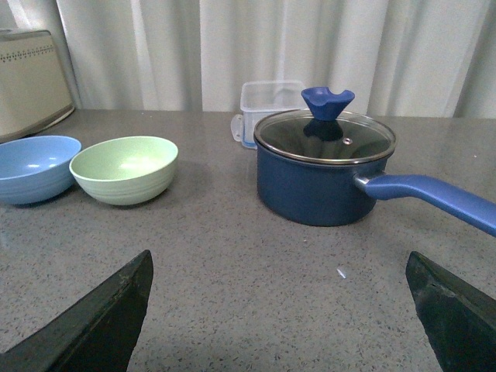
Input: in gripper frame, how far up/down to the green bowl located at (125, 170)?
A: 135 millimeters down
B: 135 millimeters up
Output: A
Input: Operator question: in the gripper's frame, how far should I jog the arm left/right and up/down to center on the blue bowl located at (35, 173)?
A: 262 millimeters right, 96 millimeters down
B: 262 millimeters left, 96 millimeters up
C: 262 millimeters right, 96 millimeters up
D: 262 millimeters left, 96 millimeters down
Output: D
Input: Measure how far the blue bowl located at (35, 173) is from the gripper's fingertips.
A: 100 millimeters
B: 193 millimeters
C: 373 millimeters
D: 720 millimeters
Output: C
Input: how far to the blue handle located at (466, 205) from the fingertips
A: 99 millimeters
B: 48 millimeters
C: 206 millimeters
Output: C
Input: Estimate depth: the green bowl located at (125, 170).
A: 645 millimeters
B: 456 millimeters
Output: B
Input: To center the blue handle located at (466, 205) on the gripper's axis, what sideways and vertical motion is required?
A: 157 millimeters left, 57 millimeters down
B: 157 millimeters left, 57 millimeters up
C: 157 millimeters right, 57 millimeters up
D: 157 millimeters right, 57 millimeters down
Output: D
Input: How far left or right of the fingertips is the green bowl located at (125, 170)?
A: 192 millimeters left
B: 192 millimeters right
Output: A
